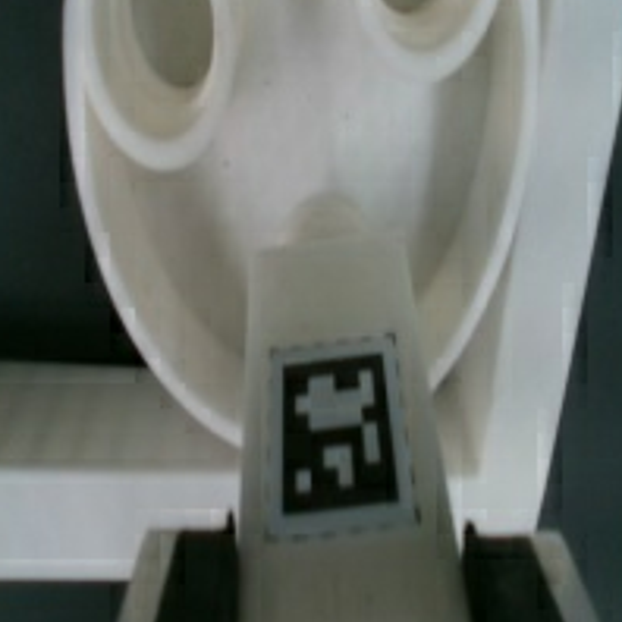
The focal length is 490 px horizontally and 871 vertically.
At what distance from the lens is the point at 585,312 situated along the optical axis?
162 mm

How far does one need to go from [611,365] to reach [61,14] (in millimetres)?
178

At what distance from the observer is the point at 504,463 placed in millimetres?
143

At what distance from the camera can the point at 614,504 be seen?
7.22 inches

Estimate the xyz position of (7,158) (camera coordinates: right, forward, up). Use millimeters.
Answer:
(-82, 136, 23)

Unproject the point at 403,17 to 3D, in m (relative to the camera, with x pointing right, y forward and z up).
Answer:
(0.024, 0.126, 0.042)

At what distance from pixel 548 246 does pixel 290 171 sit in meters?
0.068

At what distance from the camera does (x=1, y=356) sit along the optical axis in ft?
0.492

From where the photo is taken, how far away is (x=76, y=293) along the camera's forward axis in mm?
147

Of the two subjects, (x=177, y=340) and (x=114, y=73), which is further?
(x=177, y=340)

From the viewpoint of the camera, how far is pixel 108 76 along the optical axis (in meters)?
0.110

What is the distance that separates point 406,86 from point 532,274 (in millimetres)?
43

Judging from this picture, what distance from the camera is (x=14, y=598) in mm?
175

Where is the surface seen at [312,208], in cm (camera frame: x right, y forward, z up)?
(0.0, 13.9, 1.6)

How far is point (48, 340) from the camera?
0.150m

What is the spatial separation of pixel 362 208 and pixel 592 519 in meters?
0.116

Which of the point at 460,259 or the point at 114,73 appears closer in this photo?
the point at 114,73

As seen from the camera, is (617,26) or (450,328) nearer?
(617,26)

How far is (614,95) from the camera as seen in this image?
0.116 metres

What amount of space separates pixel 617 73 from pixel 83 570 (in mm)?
154
